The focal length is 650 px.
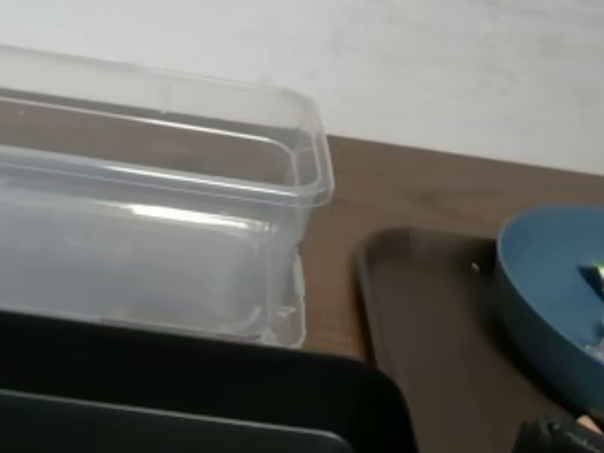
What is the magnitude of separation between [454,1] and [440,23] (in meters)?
0.021

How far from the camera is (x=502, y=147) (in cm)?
65.3

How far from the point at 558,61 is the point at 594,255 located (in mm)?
217

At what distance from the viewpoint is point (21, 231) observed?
1.228ft

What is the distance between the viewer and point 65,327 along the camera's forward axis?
28.3 cm

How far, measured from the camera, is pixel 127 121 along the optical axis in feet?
1.352

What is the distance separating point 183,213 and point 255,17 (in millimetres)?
311

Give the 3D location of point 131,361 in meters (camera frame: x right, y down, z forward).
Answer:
(-0.079, 0.062, 0.292)

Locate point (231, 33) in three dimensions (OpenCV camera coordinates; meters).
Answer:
(-0.063, -0.171, 0.572)

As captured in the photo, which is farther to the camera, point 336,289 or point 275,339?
point 336,289

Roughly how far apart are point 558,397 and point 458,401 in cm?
6.1

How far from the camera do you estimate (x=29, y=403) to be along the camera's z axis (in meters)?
0.288

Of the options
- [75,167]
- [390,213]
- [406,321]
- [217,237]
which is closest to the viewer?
[75,167]

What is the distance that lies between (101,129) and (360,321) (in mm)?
206

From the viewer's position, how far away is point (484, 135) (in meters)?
0.645

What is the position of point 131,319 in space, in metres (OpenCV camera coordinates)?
(-0.091, 0.050, 0.339)

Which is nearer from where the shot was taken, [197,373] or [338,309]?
[197,373]

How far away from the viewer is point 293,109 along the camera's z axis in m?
0.404

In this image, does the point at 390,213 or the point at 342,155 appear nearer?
the point at 390,213

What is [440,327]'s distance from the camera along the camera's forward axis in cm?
40.6

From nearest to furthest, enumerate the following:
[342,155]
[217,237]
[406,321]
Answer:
[217,237], [406,321], [342,155]

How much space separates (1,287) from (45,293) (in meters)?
0.025

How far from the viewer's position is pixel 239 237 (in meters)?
0.329
